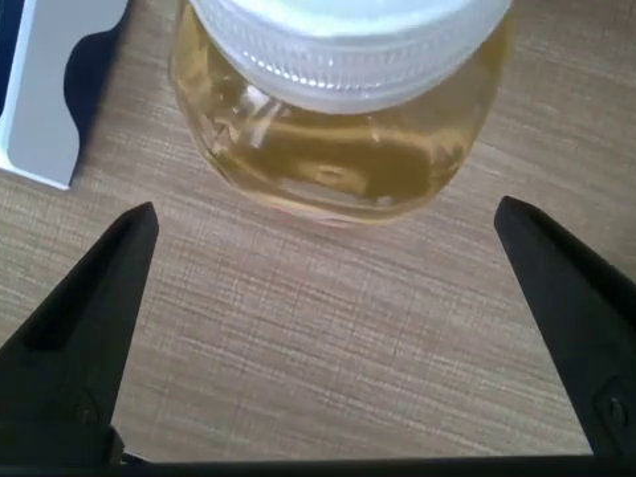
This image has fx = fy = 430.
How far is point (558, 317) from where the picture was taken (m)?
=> 0.10 m.
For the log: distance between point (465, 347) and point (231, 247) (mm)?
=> 125 mm.
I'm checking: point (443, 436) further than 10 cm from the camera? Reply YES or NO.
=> YES.
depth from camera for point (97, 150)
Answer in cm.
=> 21 cm.
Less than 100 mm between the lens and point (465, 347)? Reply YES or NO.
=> NO.
